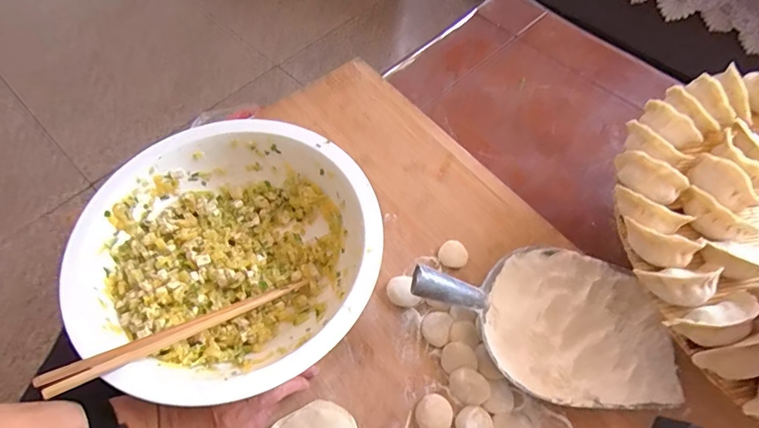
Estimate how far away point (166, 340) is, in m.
0.385
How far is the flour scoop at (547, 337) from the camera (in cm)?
43.6
